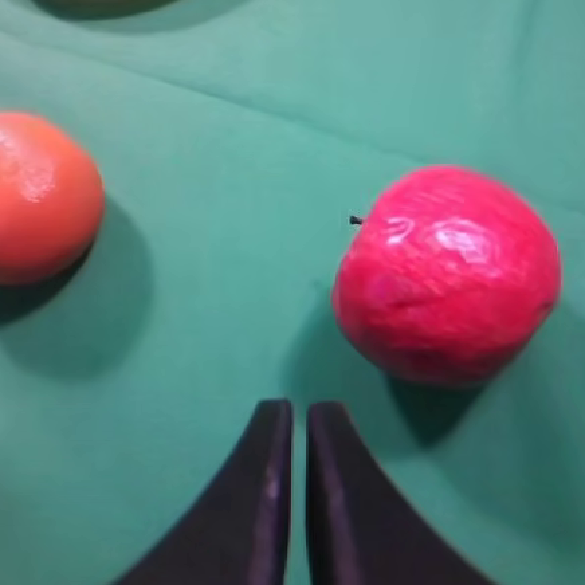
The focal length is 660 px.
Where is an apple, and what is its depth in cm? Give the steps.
Position in the image: (448, 281)
Edge pixels: (364, 356), (522, 199)
Span in pixels = √((522 − 364)² + (356 − 199)²) = 223 px
Actual span ≈ 7.5 cm
Depth = focal length × actual span ÷ span in pixels = 660 × 7.5 ÷ 223 = 22.2 cm
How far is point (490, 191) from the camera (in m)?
0.219
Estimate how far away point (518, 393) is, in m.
0.263
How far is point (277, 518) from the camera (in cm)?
8.7
